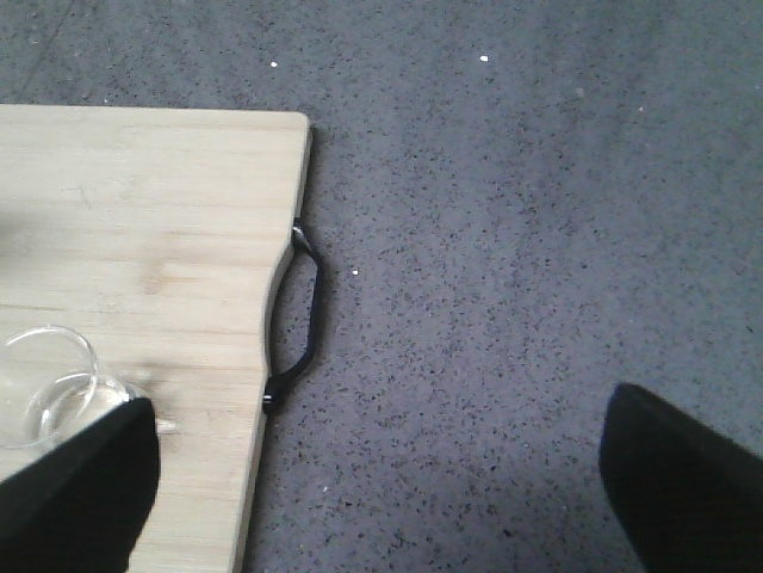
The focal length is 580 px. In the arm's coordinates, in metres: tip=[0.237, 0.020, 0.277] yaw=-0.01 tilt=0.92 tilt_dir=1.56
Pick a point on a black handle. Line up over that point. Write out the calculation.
Black handle: at (315, 313)
Where the gripper would land: (388, 549)
Offset right in the image: about -0.036 m
Offset up in the image: about 0.112 m
Image right, in the arm's axes = (cos(yaw), sin(yaw)) = (cos(-0.01), sin(-0.01)) = (1.000, -0.010)
Image up, in the arm's axes = (-sin(yaw), cos(yaw)) = (0.010, 1.000)
Move = offset right * image right + offset up * image up = -0.036 * (1.000, -0.010) + 0.112 * (0.010, 1.000) = (-0.035, 0.112) m
New position = tip + move = (0.237, 0.020) + (-0.035, 0.112) = (0.202, 0.132) m
Length of the move = sqrt((-0.035)^2 + 0.112^2) = 0.117 m
Lined up to begin with (within 0.02 m)? 0.117 >= 0.02, so no
